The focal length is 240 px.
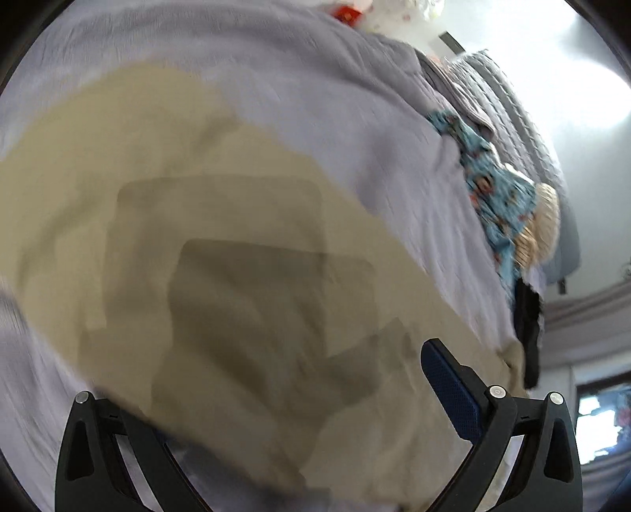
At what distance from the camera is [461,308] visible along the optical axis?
0.260 meters

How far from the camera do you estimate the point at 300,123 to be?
0.501 ft

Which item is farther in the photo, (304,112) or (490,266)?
(490,266)

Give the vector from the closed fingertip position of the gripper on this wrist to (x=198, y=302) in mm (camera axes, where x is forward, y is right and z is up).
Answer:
(-49, -43, 22)

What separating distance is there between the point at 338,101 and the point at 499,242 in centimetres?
41.8

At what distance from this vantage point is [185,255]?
8.2cm

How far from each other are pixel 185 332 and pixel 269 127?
0.421ft

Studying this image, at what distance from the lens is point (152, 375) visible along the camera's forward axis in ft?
0.211

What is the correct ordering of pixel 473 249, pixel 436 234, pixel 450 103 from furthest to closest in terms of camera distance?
pixel 450 103 → pixel 473 249 → pixel 436 234

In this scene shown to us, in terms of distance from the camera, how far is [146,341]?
0.220ft

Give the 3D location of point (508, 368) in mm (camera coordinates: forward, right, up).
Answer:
(280, 312, -163)

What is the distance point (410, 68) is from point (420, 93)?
0.549 feet

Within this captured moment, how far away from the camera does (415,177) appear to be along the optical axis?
0.235 m

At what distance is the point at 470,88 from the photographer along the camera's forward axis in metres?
0.897

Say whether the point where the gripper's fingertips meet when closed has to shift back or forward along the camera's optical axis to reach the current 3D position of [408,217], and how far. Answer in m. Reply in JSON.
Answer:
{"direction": "forward", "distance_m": 0.064}

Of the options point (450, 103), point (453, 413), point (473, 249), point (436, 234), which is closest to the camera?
point (453, 413)

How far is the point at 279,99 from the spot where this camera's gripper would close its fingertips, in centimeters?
16.1

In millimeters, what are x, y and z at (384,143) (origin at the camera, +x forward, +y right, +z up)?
(207, 65, 119)

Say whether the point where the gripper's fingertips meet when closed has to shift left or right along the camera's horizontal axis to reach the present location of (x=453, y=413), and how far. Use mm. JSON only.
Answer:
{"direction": "right", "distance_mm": 54}

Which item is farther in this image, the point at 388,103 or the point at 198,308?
the point at 388,103

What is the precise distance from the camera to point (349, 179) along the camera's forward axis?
16.5 cm

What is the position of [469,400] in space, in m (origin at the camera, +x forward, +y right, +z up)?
(0.062, 0.052, -0.046)

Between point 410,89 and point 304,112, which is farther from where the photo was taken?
point 410,89

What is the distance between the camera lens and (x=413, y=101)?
369 millimetres

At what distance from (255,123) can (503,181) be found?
53.5 cm

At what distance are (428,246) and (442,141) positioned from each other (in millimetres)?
335

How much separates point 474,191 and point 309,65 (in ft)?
1.565
